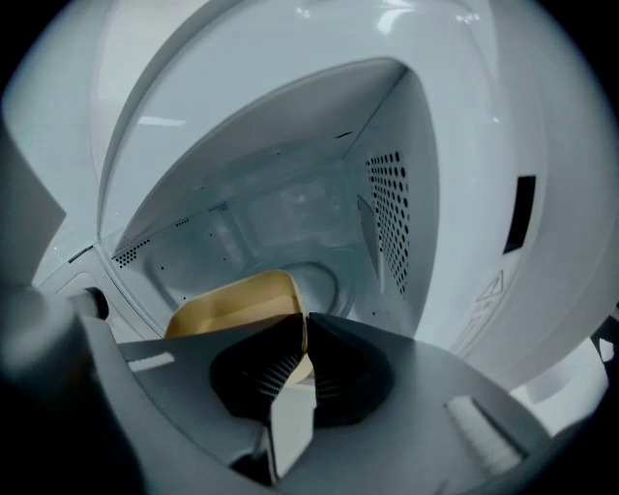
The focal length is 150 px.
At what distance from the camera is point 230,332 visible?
0.224ft

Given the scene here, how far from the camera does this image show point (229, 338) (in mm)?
62

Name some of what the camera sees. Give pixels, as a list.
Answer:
- white microwave (290, 204)
- glass turntable (324, 278)
- tan container (238, 302)
